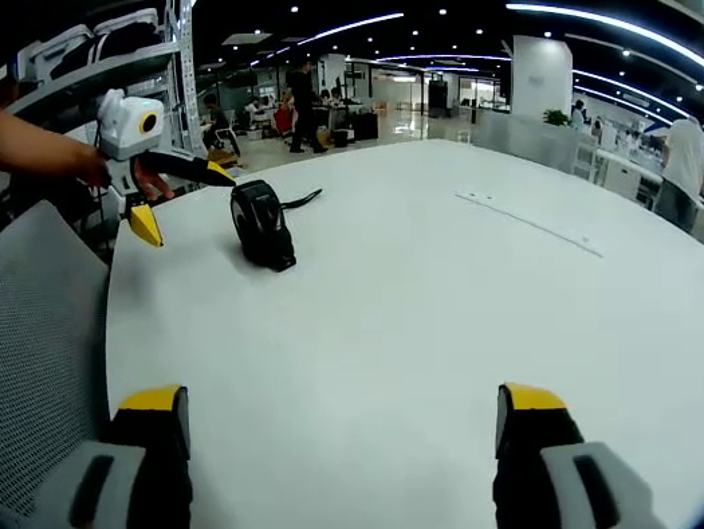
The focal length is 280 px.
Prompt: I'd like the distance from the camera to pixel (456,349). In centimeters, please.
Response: It's 21.4 centimeters away.

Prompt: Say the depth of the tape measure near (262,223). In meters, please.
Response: The tape measure near (262,223) sits about 0.293 meters away.

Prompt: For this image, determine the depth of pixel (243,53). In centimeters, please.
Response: I'd say 449.5 centimeters.

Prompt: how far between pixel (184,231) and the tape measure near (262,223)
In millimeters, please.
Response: Close to 214 millimeters.

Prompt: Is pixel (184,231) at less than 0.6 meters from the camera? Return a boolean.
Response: True

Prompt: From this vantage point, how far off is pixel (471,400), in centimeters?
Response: 17.4 centimeters, roughly.

